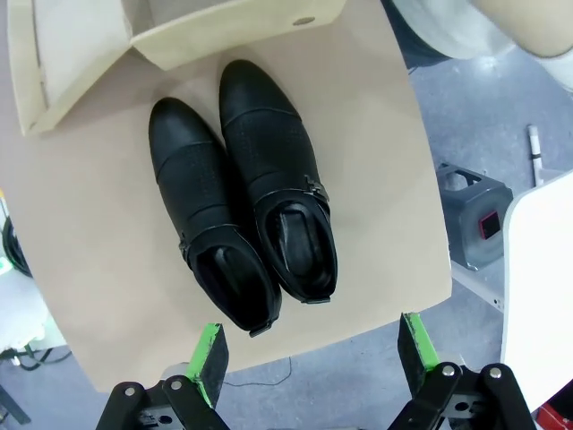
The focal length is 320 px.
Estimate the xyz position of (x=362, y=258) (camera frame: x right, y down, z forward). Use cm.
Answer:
(9.9, 4.5, 40.9)

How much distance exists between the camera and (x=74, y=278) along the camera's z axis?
39.0 centimetres

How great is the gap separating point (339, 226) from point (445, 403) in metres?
0.327

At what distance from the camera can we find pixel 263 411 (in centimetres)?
152.9

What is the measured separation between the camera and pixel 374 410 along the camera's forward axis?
62.44 inches

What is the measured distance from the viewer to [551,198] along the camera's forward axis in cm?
40.1

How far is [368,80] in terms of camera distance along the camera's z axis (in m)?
0.362

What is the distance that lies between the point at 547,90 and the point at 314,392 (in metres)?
2.059

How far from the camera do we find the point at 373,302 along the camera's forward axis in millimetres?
424

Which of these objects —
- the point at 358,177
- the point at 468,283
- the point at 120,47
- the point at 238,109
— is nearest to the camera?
the point at 120,47

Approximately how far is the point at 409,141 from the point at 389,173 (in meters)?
0.050

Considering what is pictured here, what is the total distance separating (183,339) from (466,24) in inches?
24.18

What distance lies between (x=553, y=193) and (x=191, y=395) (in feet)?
1.874

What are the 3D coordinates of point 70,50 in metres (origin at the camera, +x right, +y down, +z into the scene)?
(-0.248, -0.199, 0.277)

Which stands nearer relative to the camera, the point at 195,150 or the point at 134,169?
the point at 195,150

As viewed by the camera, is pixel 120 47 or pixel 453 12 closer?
pixel 120 47

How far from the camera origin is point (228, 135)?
1.062 ft

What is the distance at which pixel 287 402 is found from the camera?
1.526m

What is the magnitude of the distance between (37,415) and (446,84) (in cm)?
318.3

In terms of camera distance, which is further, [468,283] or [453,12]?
[468,283]

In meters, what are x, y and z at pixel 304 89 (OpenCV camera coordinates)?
(0.023, -0.158, 0.360)

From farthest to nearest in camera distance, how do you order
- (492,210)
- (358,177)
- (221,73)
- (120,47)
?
(492,210)
(358,177)
(221,73)
(120,47)

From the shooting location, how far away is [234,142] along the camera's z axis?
1.049ft
